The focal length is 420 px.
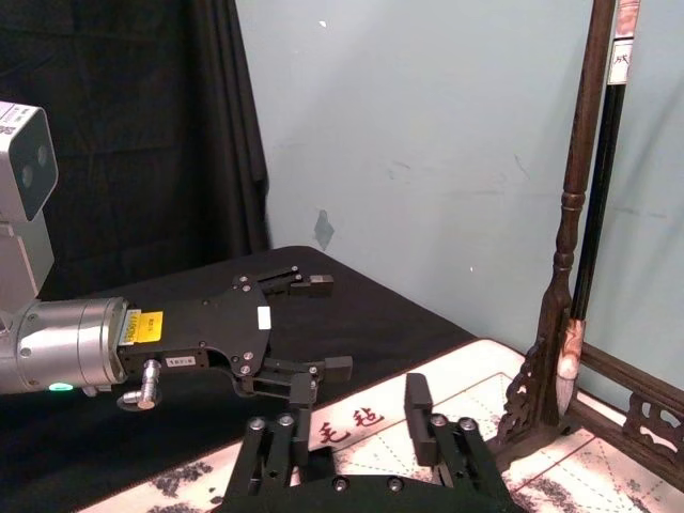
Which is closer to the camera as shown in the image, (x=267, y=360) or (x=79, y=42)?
(x=267, y=360)

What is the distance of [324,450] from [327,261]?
0.39 metres

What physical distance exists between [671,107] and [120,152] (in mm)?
793

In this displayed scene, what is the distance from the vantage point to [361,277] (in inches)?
24.56

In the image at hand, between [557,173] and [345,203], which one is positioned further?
[345,203]

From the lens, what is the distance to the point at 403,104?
1.617 feet

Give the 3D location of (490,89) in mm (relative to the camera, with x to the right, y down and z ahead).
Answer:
(143, -159, 397)

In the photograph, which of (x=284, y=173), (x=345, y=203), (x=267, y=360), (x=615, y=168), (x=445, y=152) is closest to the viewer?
(x=267, y=360)

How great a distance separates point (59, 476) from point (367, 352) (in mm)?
286

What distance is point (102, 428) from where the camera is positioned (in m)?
0.36

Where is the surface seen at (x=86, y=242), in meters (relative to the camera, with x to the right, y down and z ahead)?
(-0.464, -0.026, 0.766)

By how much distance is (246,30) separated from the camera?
79.2cm

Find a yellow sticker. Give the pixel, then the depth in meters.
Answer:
(148, 326), 0.276 meters

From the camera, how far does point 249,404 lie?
0.38 metres

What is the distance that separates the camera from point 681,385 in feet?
1.02

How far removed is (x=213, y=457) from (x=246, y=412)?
0.05m

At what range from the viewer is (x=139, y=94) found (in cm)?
75.8

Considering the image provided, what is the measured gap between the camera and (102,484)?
12.21 inches
